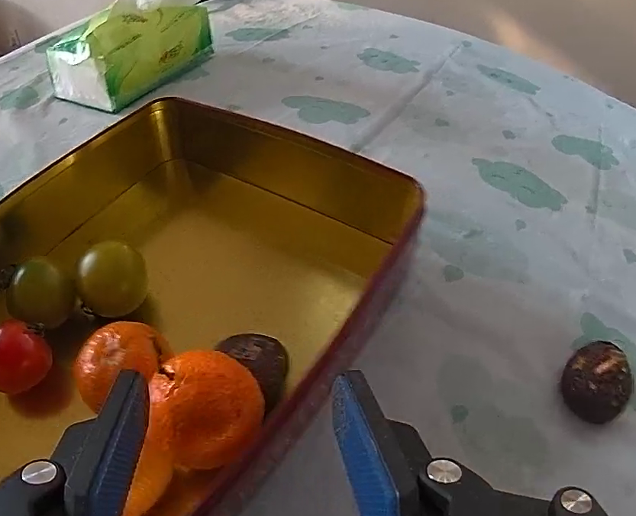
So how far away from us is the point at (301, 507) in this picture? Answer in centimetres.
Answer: 16.1 cm.
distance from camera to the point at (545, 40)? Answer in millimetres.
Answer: 607 mm.
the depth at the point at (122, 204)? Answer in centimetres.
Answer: 26.9 cm.
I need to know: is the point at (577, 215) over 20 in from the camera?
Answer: No.
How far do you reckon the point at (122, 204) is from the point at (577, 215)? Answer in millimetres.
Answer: 299 mm.
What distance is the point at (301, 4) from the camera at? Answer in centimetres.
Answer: 55.3 cm.
